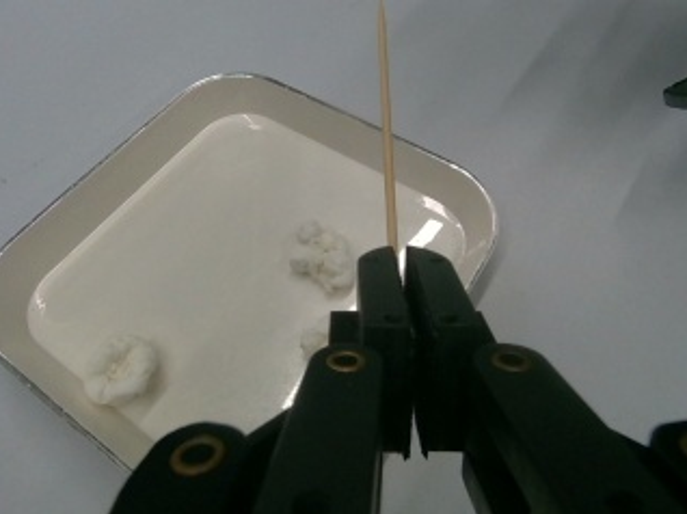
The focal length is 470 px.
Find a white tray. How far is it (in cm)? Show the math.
Position in the image: (150, 258)
Edge pixels: (60, 411), (353, 118)
Apparent size = √((353 - 60)² + (411 - 118)²) = 414 px
Physical size ≈ 15.0 cm
Depth = focal length × physical size / apparent size = 470 × 15.0 / 414 = 17.0 cm
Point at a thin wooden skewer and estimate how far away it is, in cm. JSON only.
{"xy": [383, 31], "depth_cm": 24.9}
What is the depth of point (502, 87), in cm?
23.3
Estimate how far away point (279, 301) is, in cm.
17.6
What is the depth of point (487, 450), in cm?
6.9
